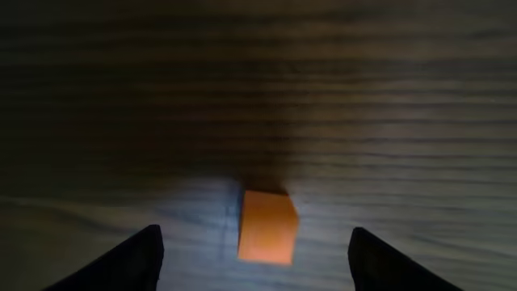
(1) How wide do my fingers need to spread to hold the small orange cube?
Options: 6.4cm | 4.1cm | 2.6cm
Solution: 2.6cm
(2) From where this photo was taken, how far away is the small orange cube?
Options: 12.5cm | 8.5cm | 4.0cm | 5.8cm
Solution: 12.5cm
